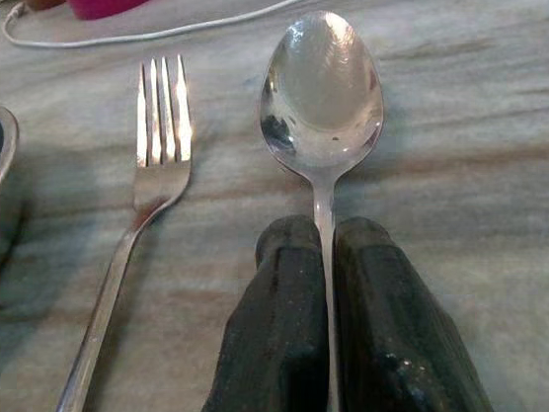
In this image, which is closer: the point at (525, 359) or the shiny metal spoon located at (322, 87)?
Of the point at (525, 359) and the shiny metal spoon located at (322, 87), nearest the camera position is the point at (525, 359).
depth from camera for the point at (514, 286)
In camera coordinates, the point at (514, 286) has a depth of 8.7cm.
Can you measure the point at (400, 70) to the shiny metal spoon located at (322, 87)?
Taking depth into account, the point at (400, 70) and the shiny metal spoon located at (322, 87) are 3.9cm apart.
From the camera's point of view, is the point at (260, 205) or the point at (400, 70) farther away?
In terms of distance to the camera, between the point at (400, 70) and the point at (260, 205) the larger belongs to the point at (400, 70).
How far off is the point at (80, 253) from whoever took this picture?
The estimated depth of the point at (80, 253) from the camera is 12.9cm.
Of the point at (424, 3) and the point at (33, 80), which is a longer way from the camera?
Given the point at (424, 3) and the point at (33, 80), the farther one from the lens is the point at (33, 80).
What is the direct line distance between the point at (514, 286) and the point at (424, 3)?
Between the point at (514, 286) and the point at (424, 3), the distance is 14.9cm.
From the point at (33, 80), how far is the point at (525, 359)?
In the real scene, the point at (33, 80) and the point at (525, 359) are separated by 28.5cm, point to point.
